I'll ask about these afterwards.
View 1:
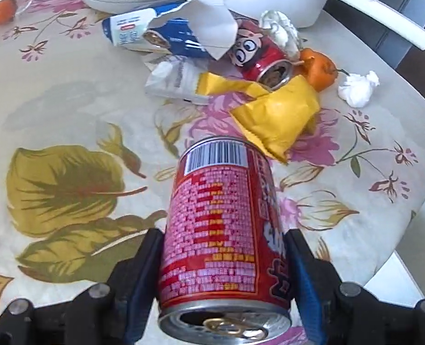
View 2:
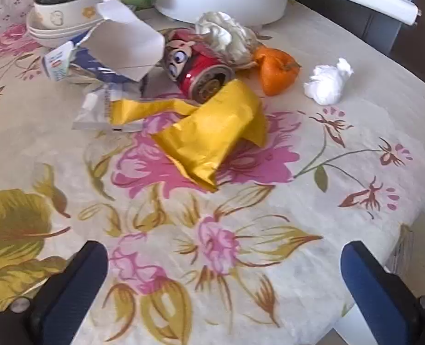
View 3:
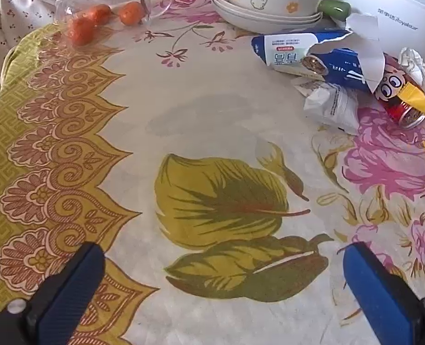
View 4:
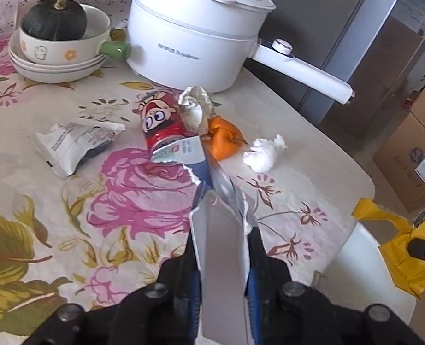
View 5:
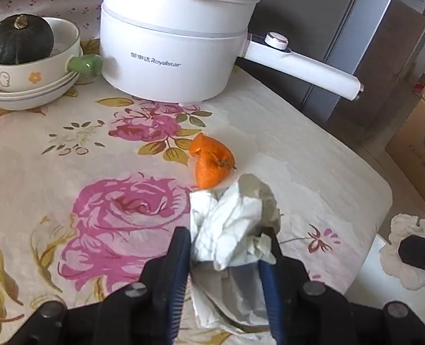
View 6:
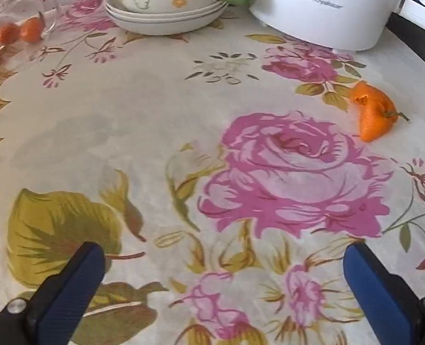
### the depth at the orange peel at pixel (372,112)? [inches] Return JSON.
{"estimate_in": 9.1}

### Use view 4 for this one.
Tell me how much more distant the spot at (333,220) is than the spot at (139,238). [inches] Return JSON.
{"estimate_in": 3.9}

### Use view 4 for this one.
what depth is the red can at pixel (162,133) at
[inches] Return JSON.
{"estimate_in": 11.8}

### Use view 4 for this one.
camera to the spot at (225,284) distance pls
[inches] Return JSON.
{"estimate_in": 3.9}

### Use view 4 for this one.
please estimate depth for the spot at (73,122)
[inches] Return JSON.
{"estimate_in": 12.8}

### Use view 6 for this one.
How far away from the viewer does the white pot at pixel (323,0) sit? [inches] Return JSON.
{"estimate_in": 10.2}

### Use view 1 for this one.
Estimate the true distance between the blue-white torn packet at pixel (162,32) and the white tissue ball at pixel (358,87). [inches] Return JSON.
{"estimate_in": 9.4}

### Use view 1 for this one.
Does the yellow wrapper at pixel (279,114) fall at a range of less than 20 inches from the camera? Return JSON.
{"estimate": true}

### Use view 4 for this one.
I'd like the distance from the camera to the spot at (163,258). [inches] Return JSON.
{"estimate_in": 10.1}

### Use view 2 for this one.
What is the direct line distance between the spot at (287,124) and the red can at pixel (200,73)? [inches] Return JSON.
{"estimate_in": 3.8}

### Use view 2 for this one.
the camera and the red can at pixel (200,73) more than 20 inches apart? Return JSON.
{"estimate": false}

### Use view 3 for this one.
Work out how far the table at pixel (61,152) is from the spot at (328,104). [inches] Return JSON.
{"estimate_in": 10.2}

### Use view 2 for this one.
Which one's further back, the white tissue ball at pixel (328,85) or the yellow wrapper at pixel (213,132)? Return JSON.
{"estimate": "white tissue ball"}

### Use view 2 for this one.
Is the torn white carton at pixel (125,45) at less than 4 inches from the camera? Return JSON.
{"estimate": false}

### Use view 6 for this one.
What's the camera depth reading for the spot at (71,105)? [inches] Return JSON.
{"estimate_in": 10.3}

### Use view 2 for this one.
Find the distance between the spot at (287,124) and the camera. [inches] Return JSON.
{"estimate_in": 10.4}

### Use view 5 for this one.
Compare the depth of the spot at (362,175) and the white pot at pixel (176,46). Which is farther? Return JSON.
{"estimate": "spot at (362,175)"}

